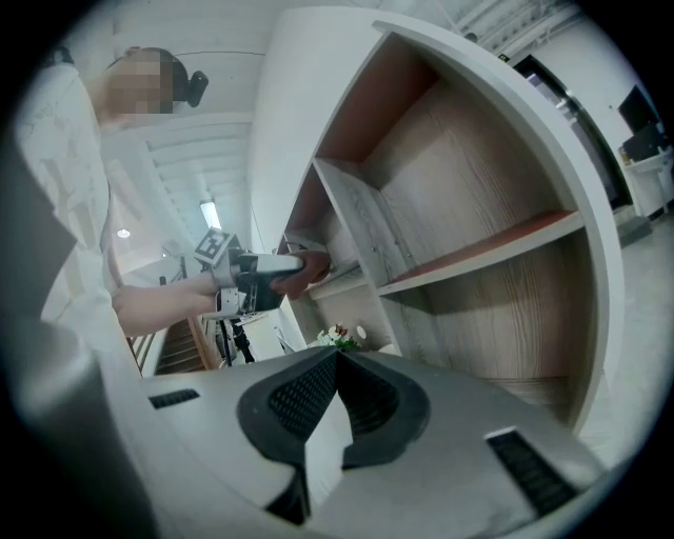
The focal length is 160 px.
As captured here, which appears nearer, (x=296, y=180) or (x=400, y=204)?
(x=400, y=204)

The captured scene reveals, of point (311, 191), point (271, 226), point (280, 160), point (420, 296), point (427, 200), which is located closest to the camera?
point (427, 200)

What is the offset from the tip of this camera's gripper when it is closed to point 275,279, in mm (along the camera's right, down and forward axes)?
(-93, -31, 140)

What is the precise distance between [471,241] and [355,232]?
0.195 metres

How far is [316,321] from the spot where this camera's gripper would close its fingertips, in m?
0.744

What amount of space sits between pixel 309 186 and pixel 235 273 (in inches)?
10.42

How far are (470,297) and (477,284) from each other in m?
0.028

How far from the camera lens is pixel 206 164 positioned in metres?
1.453

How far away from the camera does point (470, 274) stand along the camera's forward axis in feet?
0.747

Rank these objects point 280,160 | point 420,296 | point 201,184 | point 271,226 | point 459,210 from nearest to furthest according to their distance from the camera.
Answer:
point 459,210 < point 420,296 < point 280,160 < point 271,226 < point 201,184

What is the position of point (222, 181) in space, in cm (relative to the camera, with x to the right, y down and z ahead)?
(-163.1, -120.6, 181.7)

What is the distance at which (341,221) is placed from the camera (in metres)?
0.262

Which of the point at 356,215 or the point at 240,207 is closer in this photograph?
the point at 356,215

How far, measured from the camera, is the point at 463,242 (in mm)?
223

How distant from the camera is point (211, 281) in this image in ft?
0.685

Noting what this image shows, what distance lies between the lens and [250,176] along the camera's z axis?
165.2cm

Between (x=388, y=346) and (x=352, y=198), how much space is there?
398 millimetres

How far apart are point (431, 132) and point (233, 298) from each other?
0.429 m

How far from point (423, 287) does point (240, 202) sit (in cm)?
295.7

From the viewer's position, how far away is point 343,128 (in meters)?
0.232

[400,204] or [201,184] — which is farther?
[201,184]

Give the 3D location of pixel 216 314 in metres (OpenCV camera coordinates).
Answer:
(-0.186, 0.075, 0.205)

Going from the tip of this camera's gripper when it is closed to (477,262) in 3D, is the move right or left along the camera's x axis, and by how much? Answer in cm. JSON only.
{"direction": "right", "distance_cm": 13.4}

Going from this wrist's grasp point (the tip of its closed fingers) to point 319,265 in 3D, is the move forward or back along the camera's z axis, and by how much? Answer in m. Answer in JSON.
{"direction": "forward", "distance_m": 0.171}

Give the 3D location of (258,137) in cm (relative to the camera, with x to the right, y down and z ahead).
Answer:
(-67.2, -110.2, 105.4)

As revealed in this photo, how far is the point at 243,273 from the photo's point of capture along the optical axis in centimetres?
23.2

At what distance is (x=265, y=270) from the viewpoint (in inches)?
9.25
